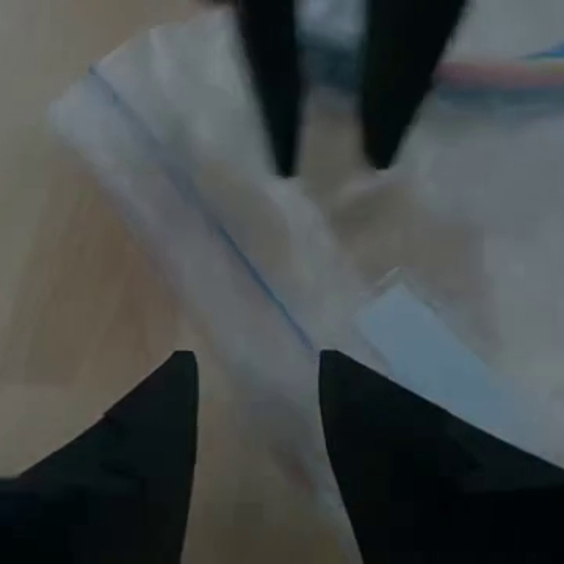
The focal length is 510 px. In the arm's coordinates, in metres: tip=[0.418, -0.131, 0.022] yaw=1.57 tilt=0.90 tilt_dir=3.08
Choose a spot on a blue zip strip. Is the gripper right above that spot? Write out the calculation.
Blue zip strip: pixel (176, 174)
Spot straight below the gripper: (252, 402)
Gap right in the image ≈ -0.021 m
Gap up in the image ≈ 0.072 m
Image right, in the arm's axes = (cos(yaw), sin(yaw)) = (cos(1.57), sin(1.57)) = (0.001, 1.000)
Image up, in the arm's axes = (-sin(yaw), cos(yaw)) = (-1.000, 0.001)
Move = gap right * image right + gap up * image up = -0.021 * (0.001, 1.000) + 0.072 * (-1.000, 0.001) = (-0.072, -0.021) m
Goal = tip + move = (0.418, -0.131) + (-0.072, -0.021) = (0.346, -0.152) m
Distance to move = sqrt((-0.072)^2 + (-0.021)^2) = 0.075 m
Lined up (within 0.02 m)? 0.075 >= 0.02, so no
